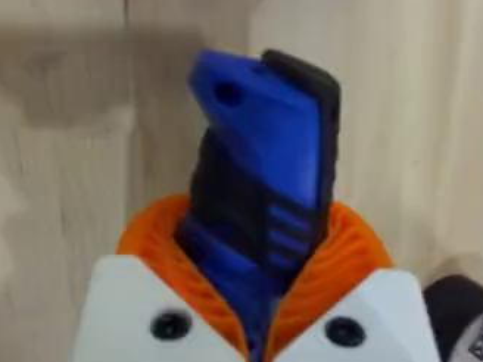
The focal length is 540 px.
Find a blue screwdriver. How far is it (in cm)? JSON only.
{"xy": [255, 175], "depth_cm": 15.3}
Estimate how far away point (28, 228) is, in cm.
28.4
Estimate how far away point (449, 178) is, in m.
0.411
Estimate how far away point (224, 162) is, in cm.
15.7
